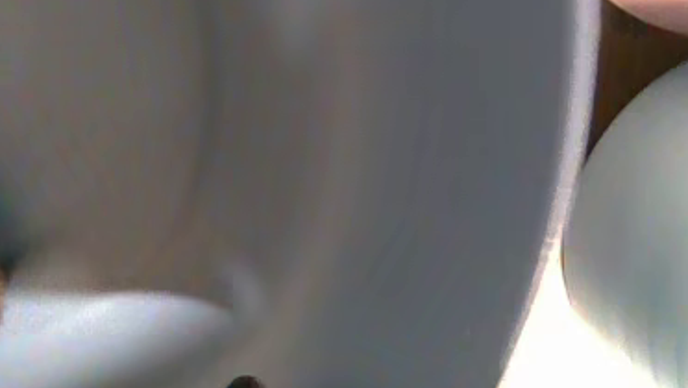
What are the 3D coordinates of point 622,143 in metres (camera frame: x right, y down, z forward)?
(0.049, -0.009, 0.104)

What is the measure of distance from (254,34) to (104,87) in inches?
1.18

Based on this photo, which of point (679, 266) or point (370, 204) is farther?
point (370, 204)

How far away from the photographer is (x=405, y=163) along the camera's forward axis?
0.105 meters

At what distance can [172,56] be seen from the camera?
110 mm

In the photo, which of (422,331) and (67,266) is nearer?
(422,331)

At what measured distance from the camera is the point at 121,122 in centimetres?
11.4

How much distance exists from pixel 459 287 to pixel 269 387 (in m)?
0.043

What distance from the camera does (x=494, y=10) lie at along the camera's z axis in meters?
0.085

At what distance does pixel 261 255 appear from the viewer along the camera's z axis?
0.393 ft

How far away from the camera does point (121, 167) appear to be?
0.117 metres

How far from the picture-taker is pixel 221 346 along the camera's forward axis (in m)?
0.122

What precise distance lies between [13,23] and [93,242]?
1.73 inches

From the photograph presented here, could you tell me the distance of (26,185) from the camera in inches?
4.66

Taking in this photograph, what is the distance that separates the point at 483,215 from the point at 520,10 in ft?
0.105

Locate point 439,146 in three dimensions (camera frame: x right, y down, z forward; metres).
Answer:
(0.016, -0.008, 0.099)

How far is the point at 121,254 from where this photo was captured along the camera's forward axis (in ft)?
0.401

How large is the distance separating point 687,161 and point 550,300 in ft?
0.140

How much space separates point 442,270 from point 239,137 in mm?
46

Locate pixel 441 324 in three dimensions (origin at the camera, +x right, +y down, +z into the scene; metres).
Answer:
(0.016, 0.022, 0.100)

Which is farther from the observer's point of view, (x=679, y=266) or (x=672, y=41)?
(x=672, y=41)
